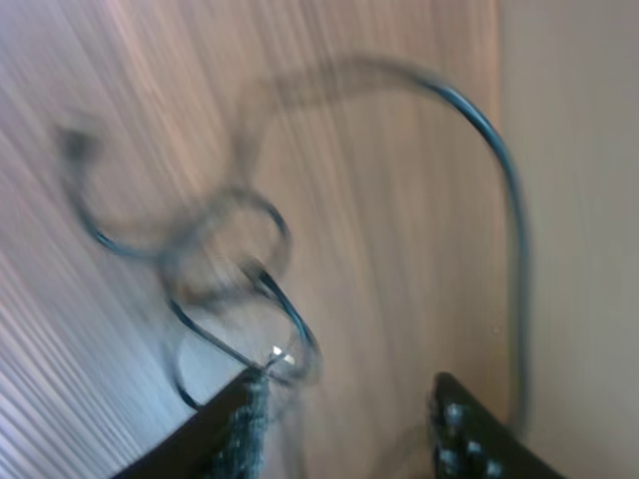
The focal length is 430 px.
Q: Is the surface at (522, 238) nearer to the camera than the surface at (336, 160), or the other way round?
A: The surface at (336, 160) is closer to the camera.
Q: Please report the distance between the lens and the surface at (345, 31). (in mm)
A: It's 380 millimeters away.
Q: What distance is there between the surface at (522, 238) and the surface at (197, 273), in mm?
A: About 440 millimeters, straight-line.
Q: At what distance from the camera does the surface at (37, 359) appear, in mm?
A: The camera is 335 millimeters from the surface at (37, 359).
Q: Judging by depth only, is the surface at (571, 422) nearer to the viewer than the surface at (19, 173)?
A: no
Q: How far apart are the surface at (37, 359) and the surface at (345, 31) in real space, point to point, in mm?
A: Around 361 millimeters.
Q: I'd like to know the distance between the surface at (19, 173) and the surface at (336, 160). (in mm)
A: Looks like 246 millimeters.
Q: Work out how far the surface at (197, 273) is from the camera's viewpoint. (in mm)
A: About 380 millimeters from the camera.
